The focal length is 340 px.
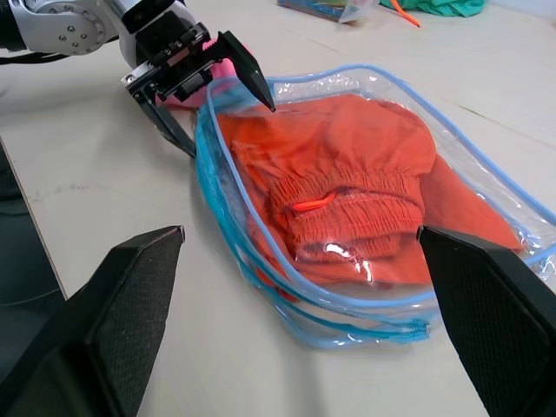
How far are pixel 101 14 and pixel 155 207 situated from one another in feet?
0.552

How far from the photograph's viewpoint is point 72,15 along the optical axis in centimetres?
27.5

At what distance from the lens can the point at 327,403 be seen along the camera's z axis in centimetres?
16.6

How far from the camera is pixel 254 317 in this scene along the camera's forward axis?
19.6cm

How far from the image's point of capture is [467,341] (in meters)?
0.076

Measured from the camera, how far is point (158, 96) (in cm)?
26.8

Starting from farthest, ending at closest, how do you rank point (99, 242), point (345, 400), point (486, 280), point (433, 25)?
point (433, 25)
point (99, 242)
point (345, 400)
point (486, 280)

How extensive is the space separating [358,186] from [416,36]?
1.446 feet

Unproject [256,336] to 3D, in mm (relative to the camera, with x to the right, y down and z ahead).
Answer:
(-9, 72, 189)

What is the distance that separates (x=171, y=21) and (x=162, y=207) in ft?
0.454

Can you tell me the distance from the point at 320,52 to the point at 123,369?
1.614 feet

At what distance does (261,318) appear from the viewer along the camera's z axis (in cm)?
19.6

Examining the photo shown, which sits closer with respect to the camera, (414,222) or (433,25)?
(414,222)

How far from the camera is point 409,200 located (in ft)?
0.715

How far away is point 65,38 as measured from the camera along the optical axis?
289 mm

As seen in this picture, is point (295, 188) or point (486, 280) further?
point (295, 188)

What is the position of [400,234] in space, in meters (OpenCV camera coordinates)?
(0.076, 0.016, 0.207)

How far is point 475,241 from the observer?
7.9cm

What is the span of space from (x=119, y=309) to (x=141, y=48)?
0.251 m

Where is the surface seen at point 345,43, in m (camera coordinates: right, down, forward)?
(0.106, -0.243, 0.506)

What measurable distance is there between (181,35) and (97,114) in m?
0.141

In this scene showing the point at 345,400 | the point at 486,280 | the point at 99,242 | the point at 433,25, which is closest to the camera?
the point at 486,280

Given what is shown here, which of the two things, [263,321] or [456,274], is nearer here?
[456,274]
